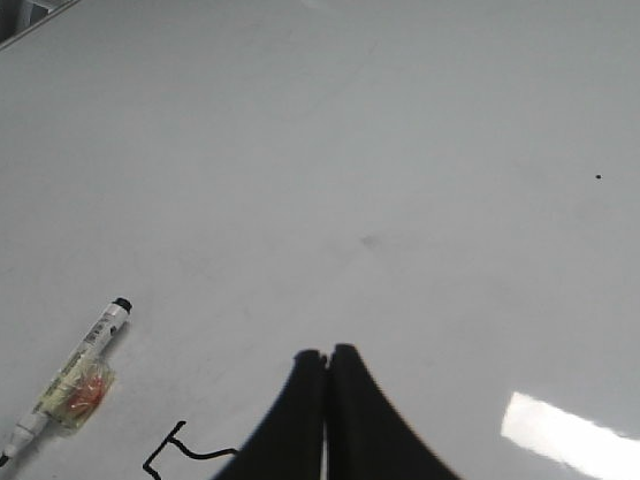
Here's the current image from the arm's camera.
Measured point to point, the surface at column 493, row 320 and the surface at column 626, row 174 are 0.158 metres apart.
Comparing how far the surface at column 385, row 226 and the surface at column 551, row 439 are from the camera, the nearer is the surface at column 551, row 439.
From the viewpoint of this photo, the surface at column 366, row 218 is 0.456 metres away.
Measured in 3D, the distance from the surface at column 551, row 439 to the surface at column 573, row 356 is 0.054 metres.
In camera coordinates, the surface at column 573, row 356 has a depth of 0.337 metres.
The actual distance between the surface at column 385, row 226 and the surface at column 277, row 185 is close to 0.115 metres.
